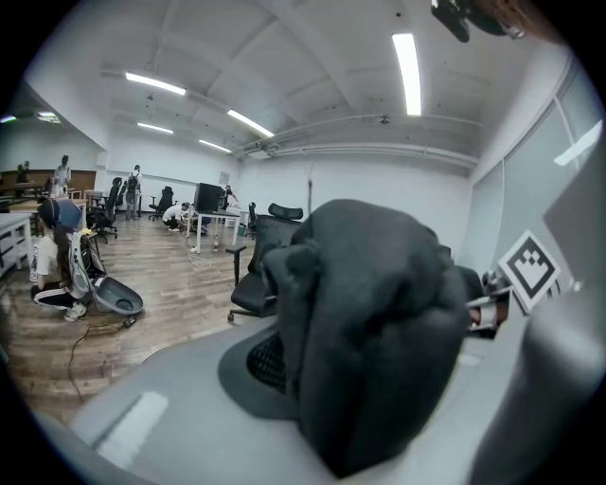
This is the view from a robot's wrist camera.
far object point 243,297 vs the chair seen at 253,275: the chair seen at 253,275
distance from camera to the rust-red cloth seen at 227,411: no rust-red cloth visible
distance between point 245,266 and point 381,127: 409 centimetres
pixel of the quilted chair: no quilted chair visible
